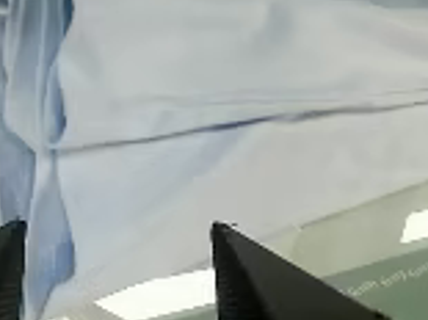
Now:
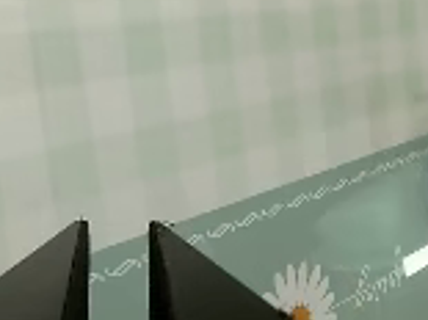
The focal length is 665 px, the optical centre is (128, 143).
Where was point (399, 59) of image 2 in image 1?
out of view
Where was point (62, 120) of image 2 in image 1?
[340, 132]
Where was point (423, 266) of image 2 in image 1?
out of view
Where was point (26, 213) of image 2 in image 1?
[273, 231]
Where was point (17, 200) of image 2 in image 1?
[271, 215]
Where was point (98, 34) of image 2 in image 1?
[407, 38]
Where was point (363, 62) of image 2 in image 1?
out of view
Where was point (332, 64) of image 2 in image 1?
out of view
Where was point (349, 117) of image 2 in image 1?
out of view
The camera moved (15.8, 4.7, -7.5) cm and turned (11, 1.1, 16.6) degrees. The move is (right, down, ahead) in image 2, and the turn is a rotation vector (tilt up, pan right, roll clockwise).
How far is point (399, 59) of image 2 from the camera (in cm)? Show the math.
In image 1: out of view, so can't triangulate
Estimated depth ≈ 71.0 cm
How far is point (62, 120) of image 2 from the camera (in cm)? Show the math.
In image 1: (340, 132)
Lens distortion: small
With the camera's turn undone = (340, 132) rotated by (-11, -1.1, -16.6) degrees = (334, 200)
Disparity in x = 334 - 62 = 272 px
Pixels from centre = 334 - 128 = 206 px
Depth = (focal length × move right - pixels from centre × move ahead) / disparity = (665 × 15.8 - 206 × (-7.5)) / 272 = (10507 - (-1545)) / 272 = 12052 / 272 = 44.3 cm
